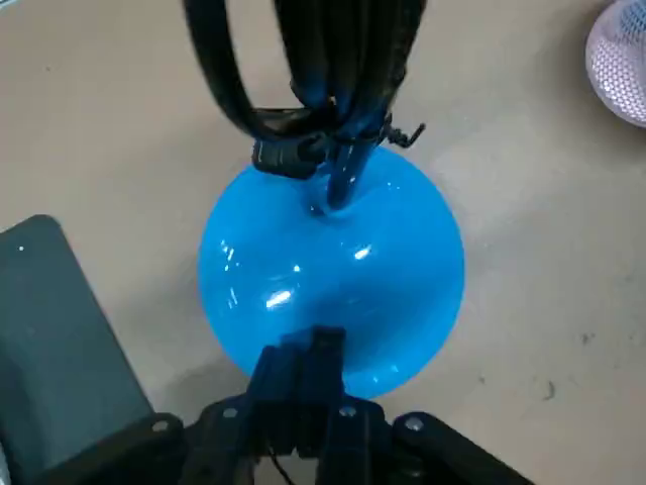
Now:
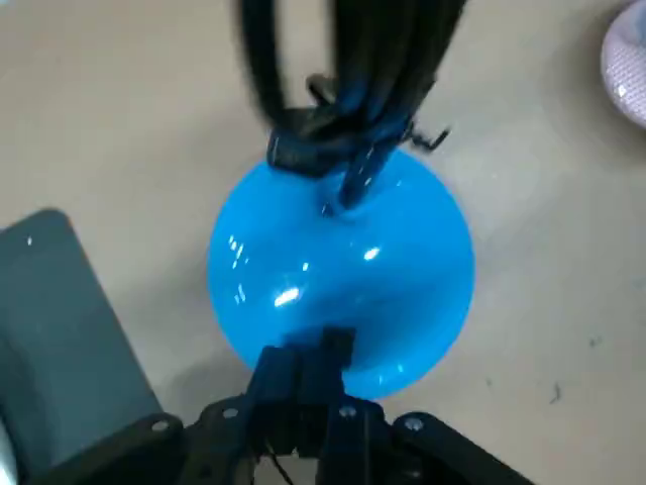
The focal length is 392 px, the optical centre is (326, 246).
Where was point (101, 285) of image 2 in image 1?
[93, 291]
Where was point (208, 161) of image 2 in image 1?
[197, 166]
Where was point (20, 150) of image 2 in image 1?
[11, 159]
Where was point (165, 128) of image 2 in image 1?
[154, 135]
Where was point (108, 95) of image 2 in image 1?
[98, 103]
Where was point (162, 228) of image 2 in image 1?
[152, 234]
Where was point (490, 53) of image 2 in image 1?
[475, 52]
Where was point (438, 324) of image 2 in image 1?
[429, 324]
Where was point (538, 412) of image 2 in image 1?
[532, 410]
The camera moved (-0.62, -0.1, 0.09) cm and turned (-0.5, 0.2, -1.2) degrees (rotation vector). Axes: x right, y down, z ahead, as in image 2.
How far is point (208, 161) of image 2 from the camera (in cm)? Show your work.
In image 1: (197, 166)
Lens distortion: small
Without the rotation = (197, 166) rotated by (0.5, -0.2, 1.2) degrees = (197, 160)
Parallax in x = 197 - 208 = -11 px
Pixels from centre = 197 - 326 = -129 px
Depth = (focal length * move right - pixels from centre * move ahead) / parallax = (392 * (-0.62) - (-129) * 0.09) / (-11) = (-243.04 - (-11.61)) / (-11) = -231.43 / (-11) = 21.0 cm
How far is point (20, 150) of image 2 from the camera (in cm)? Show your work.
In image 1: (11, 159)
Lens distortion: small
Without the rotation = (11, 159) rotated by (0.5, -0.2, 1.2) degrees = (10, 149)
Parallax in x = 10 - 20 = -10 px
Pixels from centre = 10 - 326 = -316 px
Depth = (focal length * move right - pixels from centre * move ahead) / parallax = (392 * (-0.62) - (-316) * 0.09) / (-10) = (-243.04 - (-28.44)) / (-10) = -214.6 / (-10) = 21.5 cm
